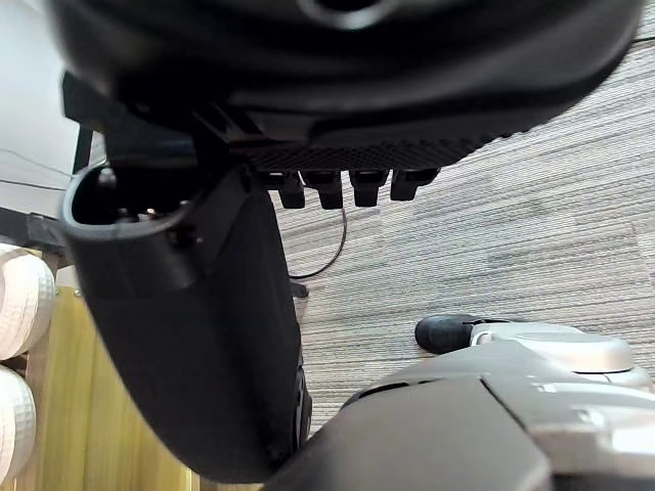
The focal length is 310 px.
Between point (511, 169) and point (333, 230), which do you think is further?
point (333, 230)

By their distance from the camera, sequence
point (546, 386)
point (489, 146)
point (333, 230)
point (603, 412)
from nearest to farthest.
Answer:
point (603, 412) < point (546, 386) < point (489, 146) < point (333, 230)

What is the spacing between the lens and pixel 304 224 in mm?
712

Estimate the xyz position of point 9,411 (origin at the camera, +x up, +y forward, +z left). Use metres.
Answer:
(-0.116, 0.213, 0.231)

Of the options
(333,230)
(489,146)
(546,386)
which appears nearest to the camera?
(546,386)

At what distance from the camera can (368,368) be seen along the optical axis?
22.83 inches

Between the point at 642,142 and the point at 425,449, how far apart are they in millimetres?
666

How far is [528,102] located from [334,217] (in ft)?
2.090

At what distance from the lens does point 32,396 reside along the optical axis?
23.4 cm

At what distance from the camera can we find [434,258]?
1.877 feet

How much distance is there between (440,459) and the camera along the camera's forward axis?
0.070 metres

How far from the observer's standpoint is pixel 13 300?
0.748 feet

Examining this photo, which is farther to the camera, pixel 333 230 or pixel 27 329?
pixel 333 230

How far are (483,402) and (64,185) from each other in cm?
139.3

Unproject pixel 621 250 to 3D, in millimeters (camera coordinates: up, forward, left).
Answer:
(0, 466, -441)

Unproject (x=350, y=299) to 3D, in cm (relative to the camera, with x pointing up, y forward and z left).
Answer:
(-10.0, 62.4, -3.6)

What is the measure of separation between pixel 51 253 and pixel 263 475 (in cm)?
30.3

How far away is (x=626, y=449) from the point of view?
0.049 meters

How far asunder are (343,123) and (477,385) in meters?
0.083

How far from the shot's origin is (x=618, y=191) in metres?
0.483

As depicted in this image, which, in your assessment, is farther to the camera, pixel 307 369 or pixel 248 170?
pixel 307 369

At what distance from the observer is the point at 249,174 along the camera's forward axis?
62 mm

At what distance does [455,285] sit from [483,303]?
0.052 metres
